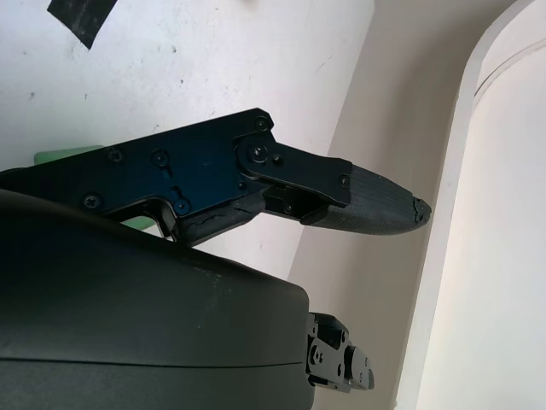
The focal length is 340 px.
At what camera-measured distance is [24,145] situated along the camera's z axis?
18.6 centimetres

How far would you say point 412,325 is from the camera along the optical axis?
0.639 metres

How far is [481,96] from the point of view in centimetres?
95.8

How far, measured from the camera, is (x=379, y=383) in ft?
2.170

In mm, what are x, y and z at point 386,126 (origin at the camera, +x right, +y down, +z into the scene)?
(260, -194, 824)

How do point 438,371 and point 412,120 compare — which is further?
point 412,120

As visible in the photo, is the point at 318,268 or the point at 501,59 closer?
the point at 318,268

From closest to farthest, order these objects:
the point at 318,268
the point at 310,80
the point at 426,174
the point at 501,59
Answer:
the point at 310,80 < the point at 318,268 < the point at 426,174 < the point at 501,59

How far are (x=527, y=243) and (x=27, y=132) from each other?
0.951 m

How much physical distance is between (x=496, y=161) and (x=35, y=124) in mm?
994

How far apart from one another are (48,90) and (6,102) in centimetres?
2.3

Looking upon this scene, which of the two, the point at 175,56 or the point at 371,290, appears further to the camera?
the point at 371,290

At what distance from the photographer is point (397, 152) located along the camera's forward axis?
81.2 cm

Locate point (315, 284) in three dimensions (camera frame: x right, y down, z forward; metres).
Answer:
(0.075, 0.167, 0.718)

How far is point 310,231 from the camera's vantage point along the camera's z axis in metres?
0.740

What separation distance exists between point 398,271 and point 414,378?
209 mm

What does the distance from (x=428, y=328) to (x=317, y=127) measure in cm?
44.2

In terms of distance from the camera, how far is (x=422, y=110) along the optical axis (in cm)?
84.6

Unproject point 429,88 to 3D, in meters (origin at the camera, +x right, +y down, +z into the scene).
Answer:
(0.386, -0.303, 0.861)

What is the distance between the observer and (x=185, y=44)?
0.284 metres

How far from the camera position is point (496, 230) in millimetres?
821

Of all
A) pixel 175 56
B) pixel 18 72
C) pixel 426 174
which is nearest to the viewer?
pixel 18 72

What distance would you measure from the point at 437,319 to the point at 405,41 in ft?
2.315
